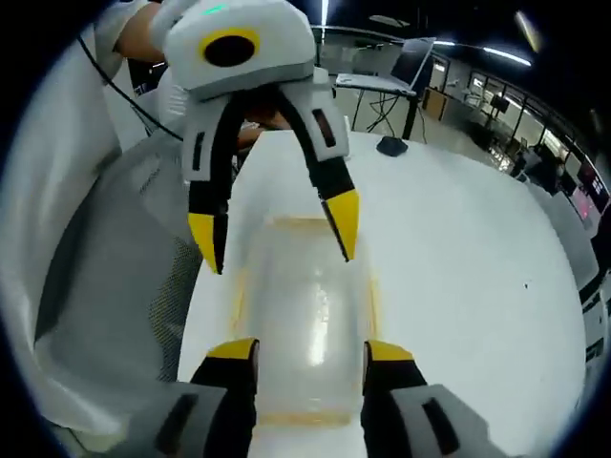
The distance between the lens and the surface at column 326, row 186 is 12.2 centimeters.
The distance between the lens and the surface at column 380, row 352 is 8.6 centimeters.
The distance between the lens and the surface at column 337, row 300 is 22.5 centimeters.
The distance between the lens and the surface at column 443, row 94 is 242.6 centimeters.
